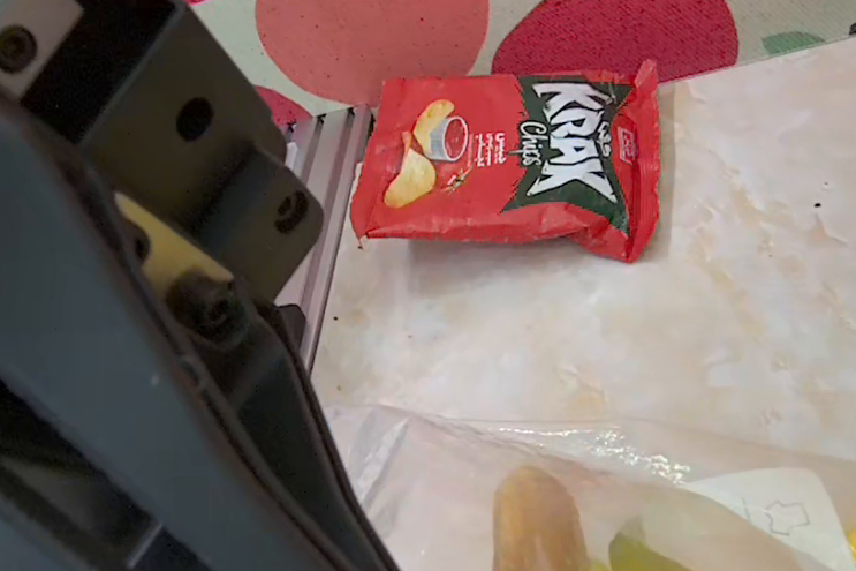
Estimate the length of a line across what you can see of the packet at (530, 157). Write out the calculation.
Actual size ≈ 19.0 cm
Endpoints: (366, 153), (661, 161)
Size in the image = √((661 − 366)² + (161 − 153)²) = 295 px
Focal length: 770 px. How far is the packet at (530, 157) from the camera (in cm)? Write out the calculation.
Distance = focal length × actual size ÷ size in the image = 770 × 19.0 ÷ 295 = 49.6 cm
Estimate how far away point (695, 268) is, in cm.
43.4
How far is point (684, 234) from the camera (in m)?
0.451
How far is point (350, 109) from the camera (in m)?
0.669
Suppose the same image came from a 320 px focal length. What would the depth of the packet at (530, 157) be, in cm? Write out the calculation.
Distance = focal length × actual size ÷ size in the image = 320 × 19.0 ÷ 295 = 20.6 cm
